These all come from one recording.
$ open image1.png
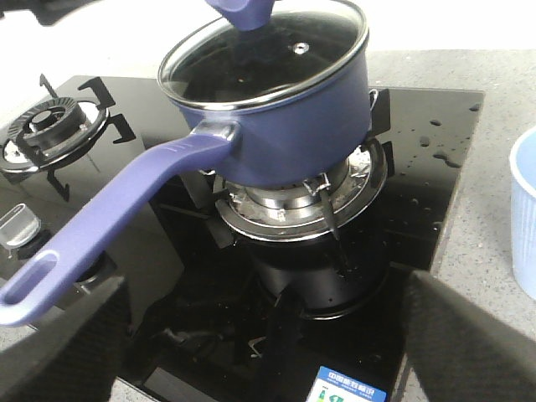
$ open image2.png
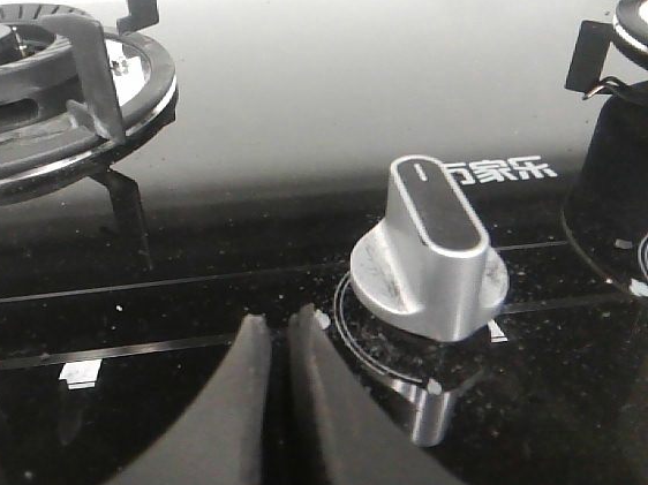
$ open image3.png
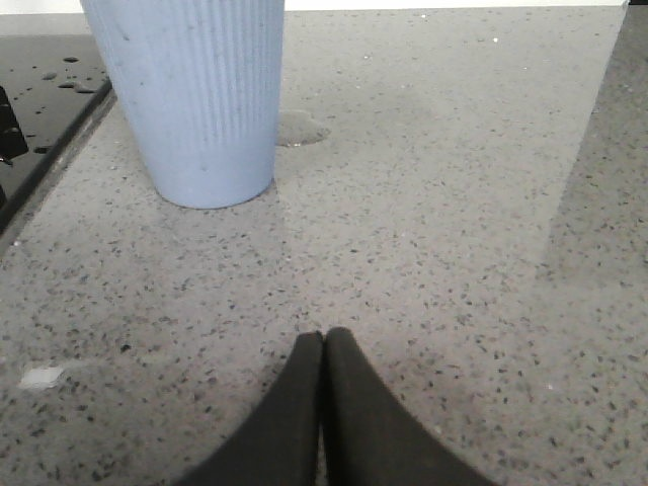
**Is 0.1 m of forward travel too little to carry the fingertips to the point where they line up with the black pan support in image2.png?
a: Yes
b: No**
a

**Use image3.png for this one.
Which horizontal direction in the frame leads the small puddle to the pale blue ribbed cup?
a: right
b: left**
b

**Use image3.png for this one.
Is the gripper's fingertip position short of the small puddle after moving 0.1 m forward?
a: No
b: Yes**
b

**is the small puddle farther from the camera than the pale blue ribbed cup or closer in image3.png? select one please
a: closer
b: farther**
b

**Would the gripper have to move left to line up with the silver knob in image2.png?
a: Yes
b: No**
b

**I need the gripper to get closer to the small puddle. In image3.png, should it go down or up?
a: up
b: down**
a

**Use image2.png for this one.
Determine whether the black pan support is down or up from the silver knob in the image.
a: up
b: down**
a

